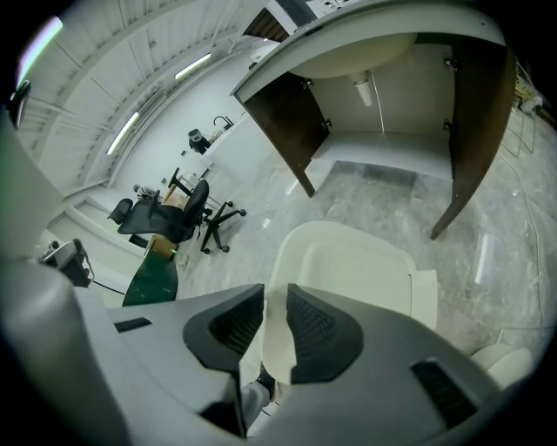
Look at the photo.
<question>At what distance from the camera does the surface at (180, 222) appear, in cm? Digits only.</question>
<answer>93.8</answer>
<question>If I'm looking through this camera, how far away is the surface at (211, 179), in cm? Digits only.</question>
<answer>306.0</answer>
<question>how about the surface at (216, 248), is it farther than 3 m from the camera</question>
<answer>No.</answer>
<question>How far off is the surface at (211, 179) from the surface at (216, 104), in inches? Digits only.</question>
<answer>114.1</answer>
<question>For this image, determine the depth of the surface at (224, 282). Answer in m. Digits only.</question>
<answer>0.993</answer>
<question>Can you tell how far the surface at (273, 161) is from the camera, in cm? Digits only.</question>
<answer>152.1</answer>
